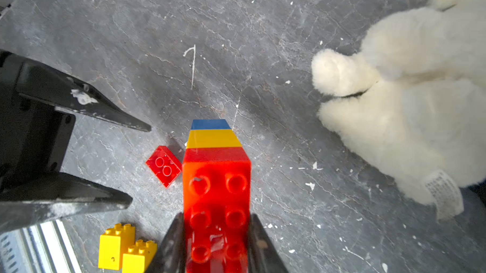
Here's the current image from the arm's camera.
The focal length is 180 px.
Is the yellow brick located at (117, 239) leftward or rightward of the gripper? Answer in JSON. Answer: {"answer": "left"}
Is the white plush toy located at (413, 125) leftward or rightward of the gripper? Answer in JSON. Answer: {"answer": "right"}
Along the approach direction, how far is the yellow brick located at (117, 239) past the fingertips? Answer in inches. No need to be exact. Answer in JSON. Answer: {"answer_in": 3}
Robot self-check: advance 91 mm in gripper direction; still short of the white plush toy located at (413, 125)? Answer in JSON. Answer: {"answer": false}
